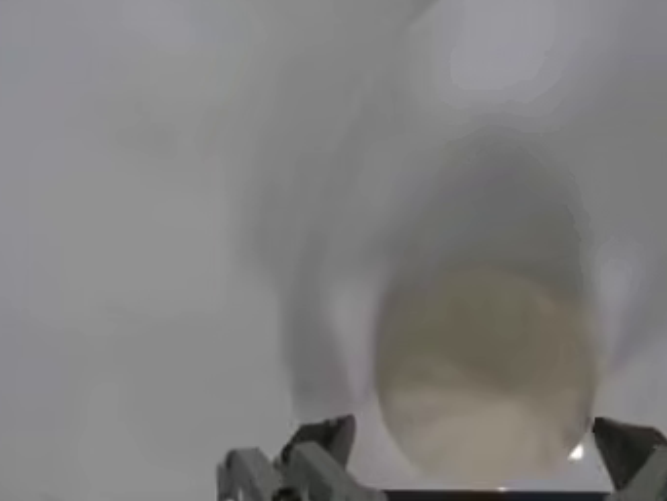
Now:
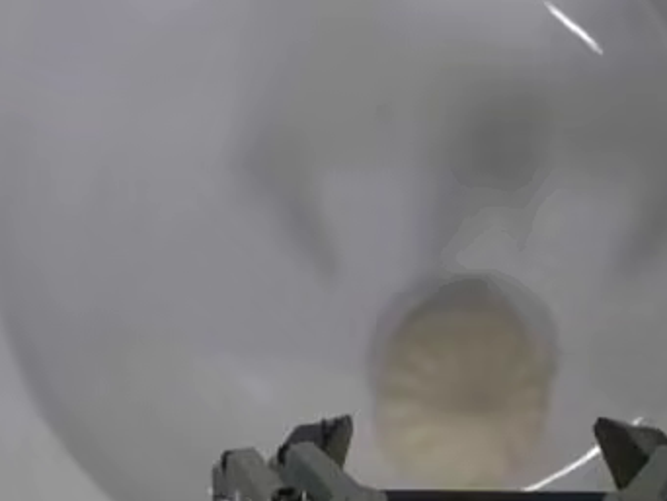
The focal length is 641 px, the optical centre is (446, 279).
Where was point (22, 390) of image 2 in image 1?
out of view
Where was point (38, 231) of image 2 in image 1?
[321, 363]
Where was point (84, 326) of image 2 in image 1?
[378, 466]
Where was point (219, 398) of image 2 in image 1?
out of view
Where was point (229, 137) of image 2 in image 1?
[519, 236]
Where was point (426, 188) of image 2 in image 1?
out of view
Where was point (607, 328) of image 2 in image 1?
out of view
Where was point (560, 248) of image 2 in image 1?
out of view
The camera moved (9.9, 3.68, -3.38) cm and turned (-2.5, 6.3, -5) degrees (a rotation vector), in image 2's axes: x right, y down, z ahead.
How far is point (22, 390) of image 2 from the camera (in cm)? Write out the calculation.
Match in image 1: out of view, so can't triangulate
Depth ≈ 27.9 cm
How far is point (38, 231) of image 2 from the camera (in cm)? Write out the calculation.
Match in image 1: (321, 363)
Lens distortion: small
With the camera's turn undone = (321, 363) rotated by (2.5, -6.3, 5) degrees = (241, 322)
Parallax in x = 241 − 38 = 203 px
Pixels from centre = 241 − 446 = -205 px
Depth = (focal length × move right − pixels from centre × move ahead) / parallax = (641 × 9.9 − (-205) × (-3.38)) / 203 = (6345.9 − 692.9) / 203 = 5653 / 203 = 27.8 cm
